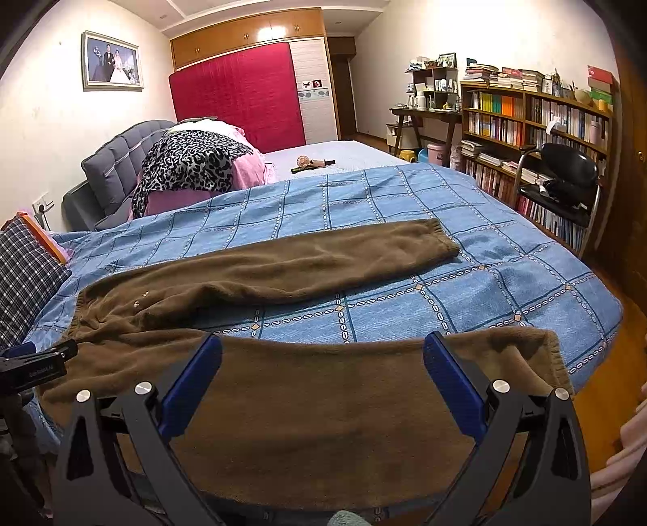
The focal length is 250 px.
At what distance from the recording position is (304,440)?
0.676 feet

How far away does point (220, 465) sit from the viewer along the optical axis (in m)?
0.18

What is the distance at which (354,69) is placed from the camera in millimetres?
4300

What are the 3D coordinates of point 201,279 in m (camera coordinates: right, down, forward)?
(-0.241, 0.029, 0.468)

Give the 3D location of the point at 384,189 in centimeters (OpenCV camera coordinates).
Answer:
(19.3, -22.6, 70.8)

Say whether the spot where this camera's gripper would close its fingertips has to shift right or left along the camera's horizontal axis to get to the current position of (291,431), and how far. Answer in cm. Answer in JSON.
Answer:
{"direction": "left", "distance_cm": 3.0}

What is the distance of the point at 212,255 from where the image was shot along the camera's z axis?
20.95 inches

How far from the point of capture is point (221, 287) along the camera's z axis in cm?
37.5

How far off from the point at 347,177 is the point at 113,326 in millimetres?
767

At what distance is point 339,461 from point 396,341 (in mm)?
154

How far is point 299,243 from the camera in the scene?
20.75 inches

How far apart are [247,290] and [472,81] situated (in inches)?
101.87

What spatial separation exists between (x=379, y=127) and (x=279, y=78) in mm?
2258

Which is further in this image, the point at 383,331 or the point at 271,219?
the point at 271,219

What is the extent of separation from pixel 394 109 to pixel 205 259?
10.734ft

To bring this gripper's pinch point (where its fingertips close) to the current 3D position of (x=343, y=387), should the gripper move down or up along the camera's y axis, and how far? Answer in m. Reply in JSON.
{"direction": "down", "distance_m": 0.096}

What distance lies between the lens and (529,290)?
29.6 centimetres

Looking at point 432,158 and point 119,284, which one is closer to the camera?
point 119,284

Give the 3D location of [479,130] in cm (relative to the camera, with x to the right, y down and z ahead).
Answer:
(153.8, -130.2, 179.7)

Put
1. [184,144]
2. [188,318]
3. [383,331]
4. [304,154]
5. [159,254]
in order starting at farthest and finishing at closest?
[304,154]
[184,144]
[159,254]
[188,318]
[383,331]

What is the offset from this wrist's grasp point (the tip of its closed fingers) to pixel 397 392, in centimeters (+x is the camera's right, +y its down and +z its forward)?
(8.1, 9.9, 10.3)

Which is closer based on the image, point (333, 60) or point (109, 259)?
point (109, 259)

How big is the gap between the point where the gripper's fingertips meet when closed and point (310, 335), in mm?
211

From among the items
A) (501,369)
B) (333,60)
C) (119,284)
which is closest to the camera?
(501,369)

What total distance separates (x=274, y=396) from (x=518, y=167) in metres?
1.56

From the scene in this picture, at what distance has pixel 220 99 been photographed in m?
2.69

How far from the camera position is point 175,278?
0.48 metres
